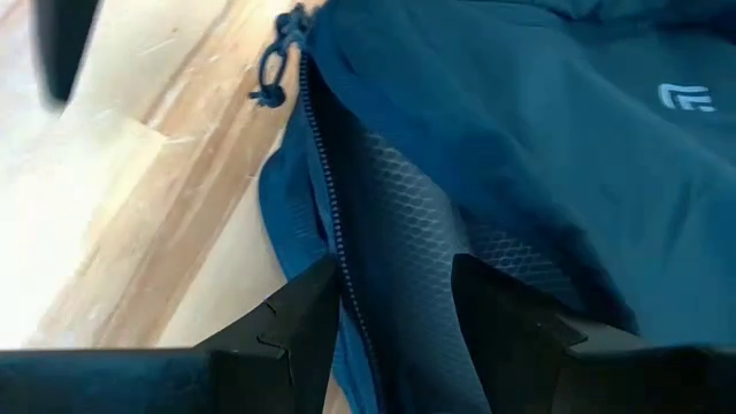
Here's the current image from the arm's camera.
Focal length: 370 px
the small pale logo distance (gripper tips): 0.225 meters.
